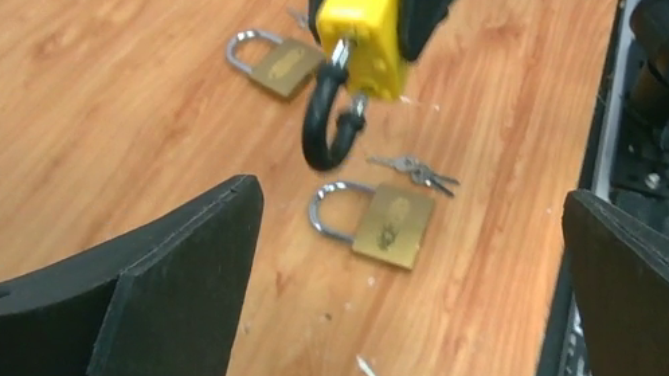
Does the width of the brass lock at (387,237) exceed 30 mm?
=> yes
Identify whichever of the brass lock at (387,237) and the yellow lock at (356,16) lies farther from the camera.
=> brass lock
